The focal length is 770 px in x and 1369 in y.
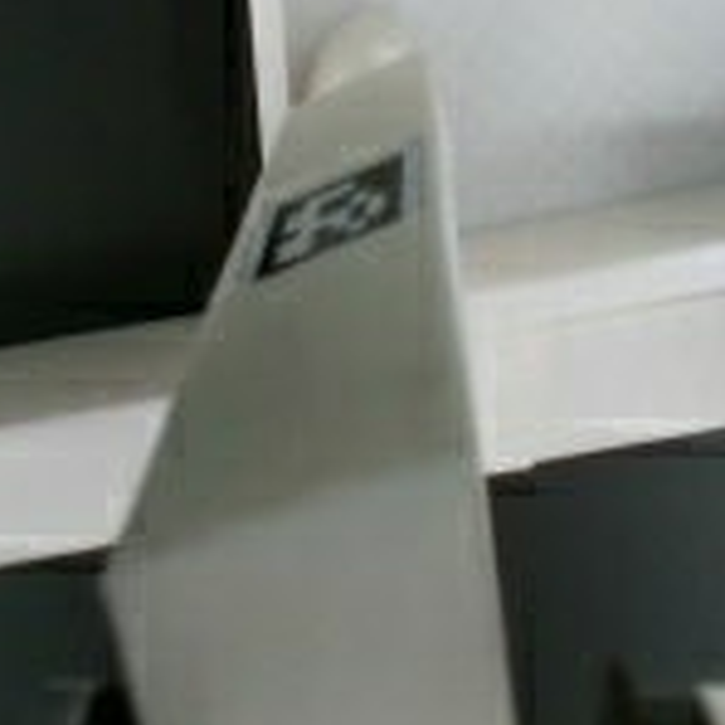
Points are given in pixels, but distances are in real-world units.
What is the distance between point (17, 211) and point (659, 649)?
0.665 ft

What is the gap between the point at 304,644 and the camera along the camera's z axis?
0.081 meters

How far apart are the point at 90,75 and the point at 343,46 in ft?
0.210

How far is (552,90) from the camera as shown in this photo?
0.201 m

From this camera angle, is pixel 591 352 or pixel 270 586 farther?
pixel 591 352

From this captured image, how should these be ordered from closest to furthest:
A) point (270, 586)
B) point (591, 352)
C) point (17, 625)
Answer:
point (270, 586) → point (591, 352) → point (17, 625)

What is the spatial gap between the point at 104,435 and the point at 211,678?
0.110m

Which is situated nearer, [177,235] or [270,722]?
[270,722]

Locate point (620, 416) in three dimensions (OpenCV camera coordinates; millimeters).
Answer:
(64, 7, 193)

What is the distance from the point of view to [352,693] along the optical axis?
83 mm

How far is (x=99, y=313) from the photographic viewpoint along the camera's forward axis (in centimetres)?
20.6

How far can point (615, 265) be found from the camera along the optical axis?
186 mm

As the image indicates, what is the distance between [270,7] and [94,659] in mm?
129

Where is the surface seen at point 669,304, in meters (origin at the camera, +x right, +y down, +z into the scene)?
(0.074, -0.008, 0.188)

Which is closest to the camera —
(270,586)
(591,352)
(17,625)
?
(270,586)

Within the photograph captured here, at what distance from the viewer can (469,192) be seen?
0.672 feet

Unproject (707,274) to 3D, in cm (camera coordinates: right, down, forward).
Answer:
(8.3, -1.2, 18.8)

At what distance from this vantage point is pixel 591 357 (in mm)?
189

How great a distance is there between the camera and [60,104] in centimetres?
19.3

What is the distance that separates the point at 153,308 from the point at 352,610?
140 mm

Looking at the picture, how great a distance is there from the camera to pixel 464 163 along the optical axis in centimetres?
20.3

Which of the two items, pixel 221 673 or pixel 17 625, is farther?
pixel 17 625
